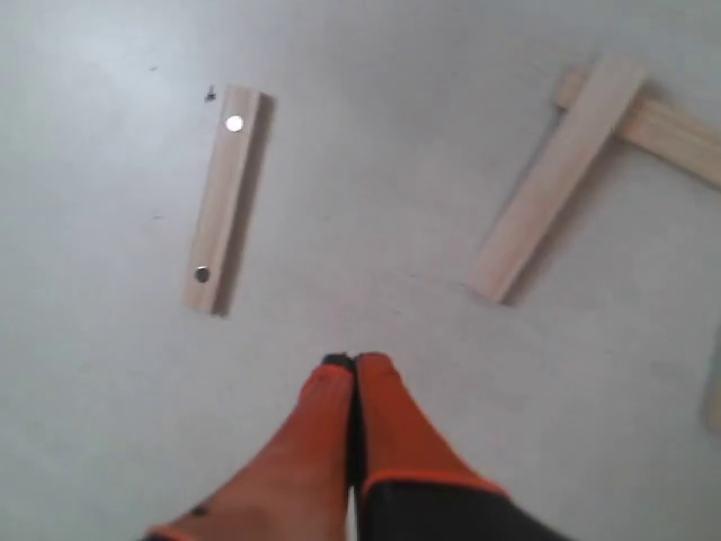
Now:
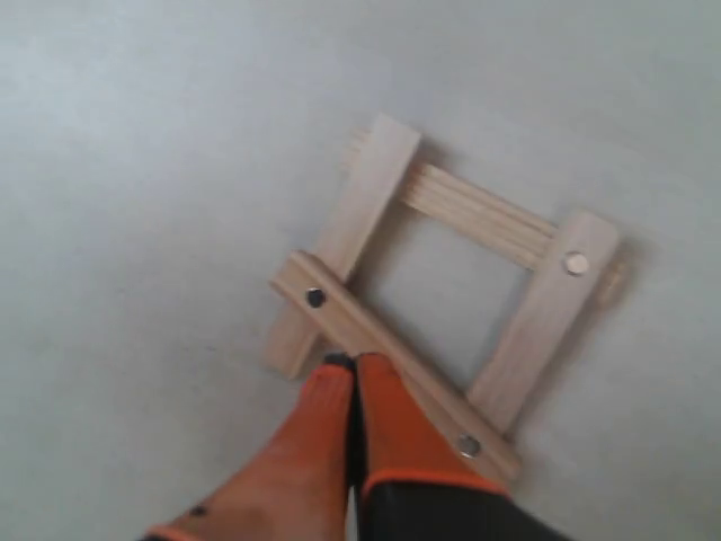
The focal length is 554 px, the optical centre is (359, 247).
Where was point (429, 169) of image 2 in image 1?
[651, 104]
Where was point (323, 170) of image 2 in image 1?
[534, 108]
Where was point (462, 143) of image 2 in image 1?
[680, 81]
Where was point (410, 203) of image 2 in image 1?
[630, 138]
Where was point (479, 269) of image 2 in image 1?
[694, 204]
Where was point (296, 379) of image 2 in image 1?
[499, 307]
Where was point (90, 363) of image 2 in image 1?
[296, 289]
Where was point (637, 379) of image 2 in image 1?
out of view
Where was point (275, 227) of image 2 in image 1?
[481, 163]
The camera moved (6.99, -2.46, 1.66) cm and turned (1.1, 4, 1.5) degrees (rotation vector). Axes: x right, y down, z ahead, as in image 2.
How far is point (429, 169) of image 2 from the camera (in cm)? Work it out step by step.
Match in image 1: (651, 104)
Lens distortion: small
With the camera's turn undone = (651, 104) rotated by (-1.1, -4, -1.5) degrees = (599, 113)
Parallax in x = 599 - 429 = 170 px
Pixels from centre = 599 - 359 = 240 px
Depth = (focal length * move right - pixels from centre * move ahead) / parallax = (554 * 6.99 - 240 * 1.66) / 170 = (3872.46 - 398.4) / 170 = 3474.06 / 170 = 20.4 cm
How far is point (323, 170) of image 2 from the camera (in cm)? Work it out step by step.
Match in image 1: (534, 108)
Lens distortion: small
With the camera's turn undone = (534, 108) rotated by (-1.1, -4, -1.5) degrees = (488, 118)
Parallax in x = 488 - 323 = 165 px
Pixels from centre = 488 - 359 = 129 px
Depth = (focal length * move right - pixels from centre * move ahead) / parallax = (554 * 6.99 - 129 * 1.66) / 165 = (3872.46 - 214.14) / 165 = 3658.32 / 165 = 22.2 cm
